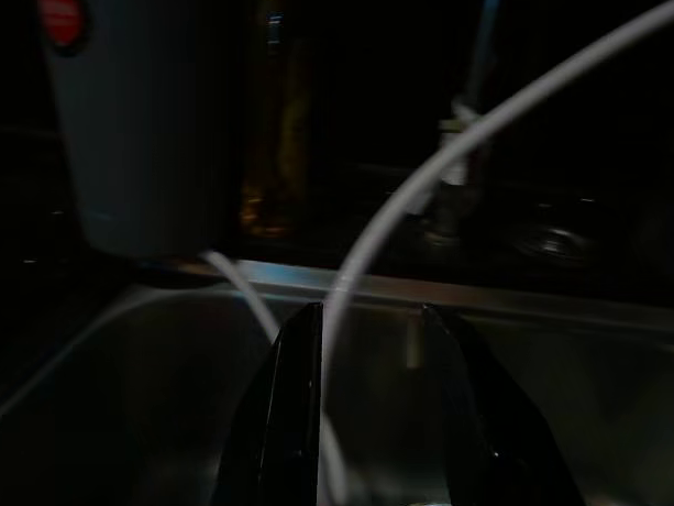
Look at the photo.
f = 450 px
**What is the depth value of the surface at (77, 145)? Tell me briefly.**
312 millimetres from the camera.

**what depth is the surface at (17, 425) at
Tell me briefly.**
It's 249 millimetres away.

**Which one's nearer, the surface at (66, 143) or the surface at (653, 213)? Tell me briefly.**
The surface at (66, 143) is nearer.

